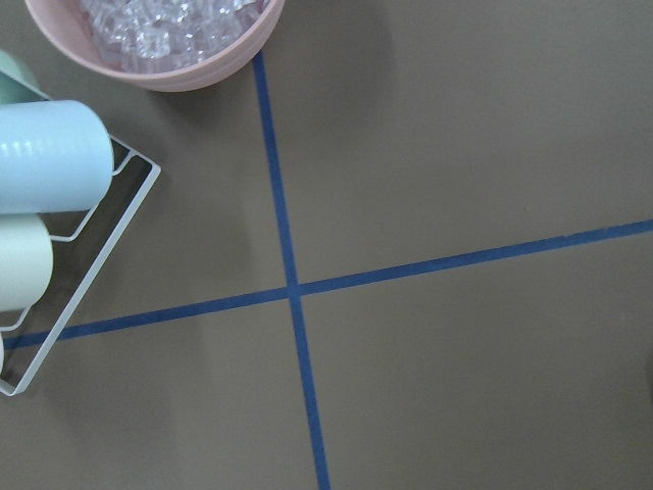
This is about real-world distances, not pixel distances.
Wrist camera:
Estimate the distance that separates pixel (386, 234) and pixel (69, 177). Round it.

About 24 cm.

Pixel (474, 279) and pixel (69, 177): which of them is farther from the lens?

Pixel (474, 279).

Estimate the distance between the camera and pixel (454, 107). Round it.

About 41 cm.

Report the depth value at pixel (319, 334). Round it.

About 40 cm.

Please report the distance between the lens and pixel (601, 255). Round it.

About 40 cm.

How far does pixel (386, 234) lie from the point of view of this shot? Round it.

About 41 cm.

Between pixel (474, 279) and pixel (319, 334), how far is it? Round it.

About 14 cm.

